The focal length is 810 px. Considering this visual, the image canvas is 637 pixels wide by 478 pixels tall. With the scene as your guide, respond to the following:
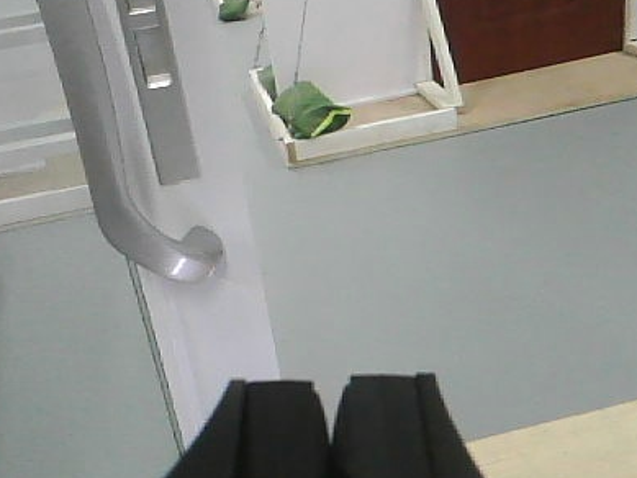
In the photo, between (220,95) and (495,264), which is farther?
(495,264)

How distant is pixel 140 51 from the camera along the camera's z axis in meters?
0.430

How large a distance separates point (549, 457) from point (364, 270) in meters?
0.844

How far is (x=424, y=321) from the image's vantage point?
1810 mm

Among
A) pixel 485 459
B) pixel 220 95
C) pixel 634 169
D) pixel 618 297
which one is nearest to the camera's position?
pixel 220 95

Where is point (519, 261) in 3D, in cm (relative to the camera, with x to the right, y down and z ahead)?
(49.9, 5.4, 199.0)

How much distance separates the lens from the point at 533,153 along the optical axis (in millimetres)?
2597

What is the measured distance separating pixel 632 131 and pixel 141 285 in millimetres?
2417

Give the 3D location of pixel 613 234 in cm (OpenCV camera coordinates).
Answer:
(74.2, -1.1, 203.0)

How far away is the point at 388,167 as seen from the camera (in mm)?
2670

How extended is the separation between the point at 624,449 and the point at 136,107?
110.0cm

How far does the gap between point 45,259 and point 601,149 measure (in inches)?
90.47

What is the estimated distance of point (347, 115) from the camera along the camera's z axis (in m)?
2.825

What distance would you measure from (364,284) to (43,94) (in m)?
1.585

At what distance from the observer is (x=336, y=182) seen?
2619 mm

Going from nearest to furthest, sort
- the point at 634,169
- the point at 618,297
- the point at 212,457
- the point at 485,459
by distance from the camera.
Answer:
the point at 212,457 < the point at 485,459 < the point at 618,297 < the point at 634,169

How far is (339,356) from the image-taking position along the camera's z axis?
1.740m

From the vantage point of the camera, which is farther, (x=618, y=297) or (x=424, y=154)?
(x=424, y=154)

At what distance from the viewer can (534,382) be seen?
156.2 centimetres

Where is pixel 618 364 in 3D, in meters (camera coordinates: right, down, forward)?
(0.580, 0.242, 1.568)

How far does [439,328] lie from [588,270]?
0.400 m

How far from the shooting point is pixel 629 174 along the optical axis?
2328 millimetres

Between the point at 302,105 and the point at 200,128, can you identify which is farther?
the point at 302,105
